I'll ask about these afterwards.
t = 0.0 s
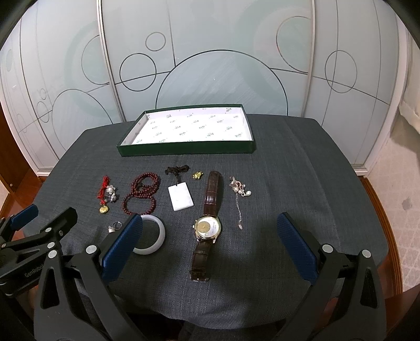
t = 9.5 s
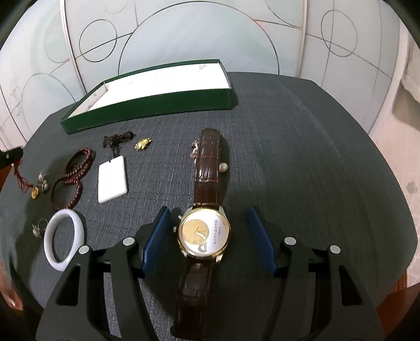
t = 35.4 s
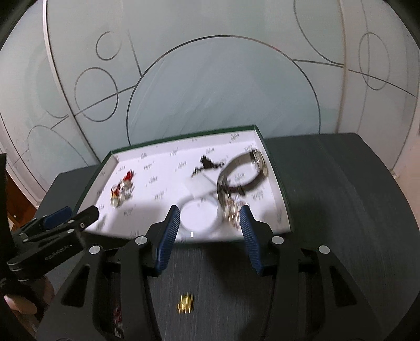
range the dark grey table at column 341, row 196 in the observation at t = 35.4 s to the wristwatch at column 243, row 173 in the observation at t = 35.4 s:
0.162 m
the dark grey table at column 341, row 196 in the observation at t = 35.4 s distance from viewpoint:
0.181 m
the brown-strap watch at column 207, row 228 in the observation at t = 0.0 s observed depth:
0.229 m
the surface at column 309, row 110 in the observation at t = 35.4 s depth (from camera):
0.313 m
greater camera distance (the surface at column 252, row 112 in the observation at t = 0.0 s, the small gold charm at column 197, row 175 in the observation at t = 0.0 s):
the surface at column 252, row 112 in the observation at t = 0.0 s
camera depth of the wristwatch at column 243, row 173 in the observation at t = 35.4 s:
0.251 m
